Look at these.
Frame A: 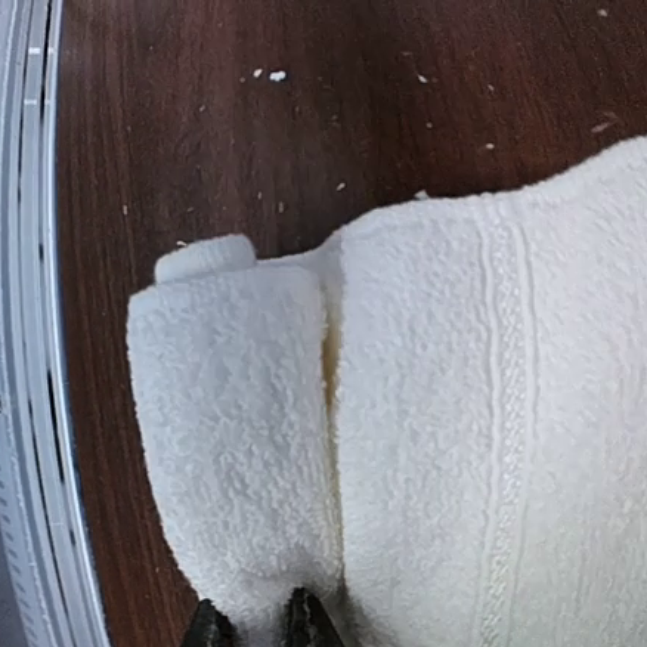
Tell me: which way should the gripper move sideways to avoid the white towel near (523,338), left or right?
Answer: left
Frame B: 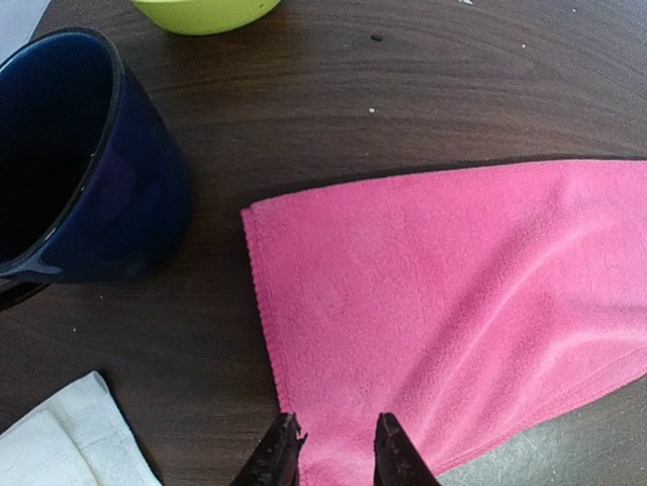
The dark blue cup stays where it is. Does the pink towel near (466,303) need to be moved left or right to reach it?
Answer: left
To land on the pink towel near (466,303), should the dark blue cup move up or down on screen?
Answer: down
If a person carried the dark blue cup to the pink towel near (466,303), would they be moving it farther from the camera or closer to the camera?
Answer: farther
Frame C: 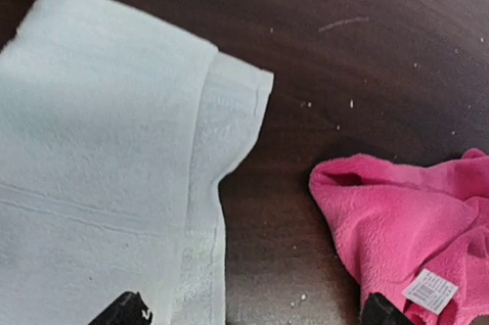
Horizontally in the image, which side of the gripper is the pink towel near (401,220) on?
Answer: right
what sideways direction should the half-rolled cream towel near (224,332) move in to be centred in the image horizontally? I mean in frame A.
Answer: right
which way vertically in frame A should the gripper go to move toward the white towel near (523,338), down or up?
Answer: up
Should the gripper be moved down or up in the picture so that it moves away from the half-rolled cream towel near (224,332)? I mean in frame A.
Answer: down
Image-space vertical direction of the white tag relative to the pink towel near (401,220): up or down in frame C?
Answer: down
